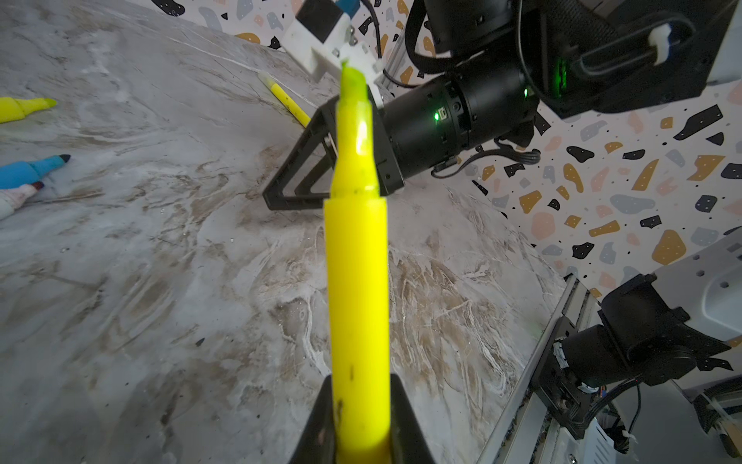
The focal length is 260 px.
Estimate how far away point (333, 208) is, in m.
0.06
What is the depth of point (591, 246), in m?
0.58
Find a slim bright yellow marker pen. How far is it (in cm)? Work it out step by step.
Location: (359, 245)
Edge pixels: (327, 265), (387, 264)
Span in the image = sqrt((387 - 327)^2 + (265 - 264)^2) = 60 px
Physical span ≈ 1.4 cm
Distance = focal length * physical span / span in the image = 260 * 1.4 / 60 = 6.1 cm
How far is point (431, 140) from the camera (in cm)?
18.7
